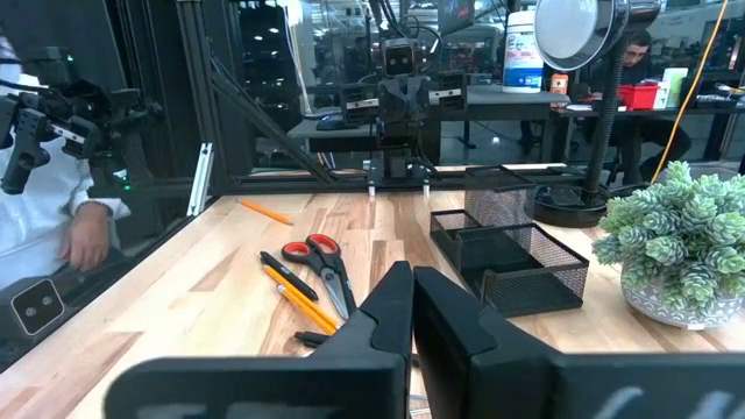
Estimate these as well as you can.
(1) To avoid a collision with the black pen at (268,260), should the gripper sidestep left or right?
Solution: right
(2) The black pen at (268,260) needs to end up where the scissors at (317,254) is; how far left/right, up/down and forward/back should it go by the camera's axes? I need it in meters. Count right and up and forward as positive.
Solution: (0.061, 0.006, 0.016)
